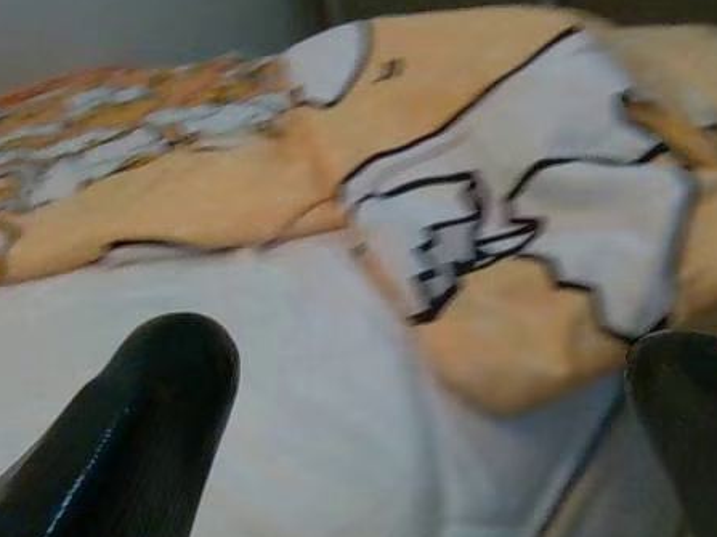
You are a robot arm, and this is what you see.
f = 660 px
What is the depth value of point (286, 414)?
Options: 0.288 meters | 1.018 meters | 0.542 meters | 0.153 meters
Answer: 0.288 meters
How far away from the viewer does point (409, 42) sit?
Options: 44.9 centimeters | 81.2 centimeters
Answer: 44.9 centimeters
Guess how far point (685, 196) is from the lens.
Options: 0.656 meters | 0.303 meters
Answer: 0.303 meters
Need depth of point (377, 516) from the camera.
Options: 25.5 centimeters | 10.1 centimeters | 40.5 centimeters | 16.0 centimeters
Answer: 25.5 centimeters
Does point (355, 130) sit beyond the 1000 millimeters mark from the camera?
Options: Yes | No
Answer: No
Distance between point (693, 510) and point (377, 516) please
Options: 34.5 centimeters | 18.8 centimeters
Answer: 18.8 centimeters
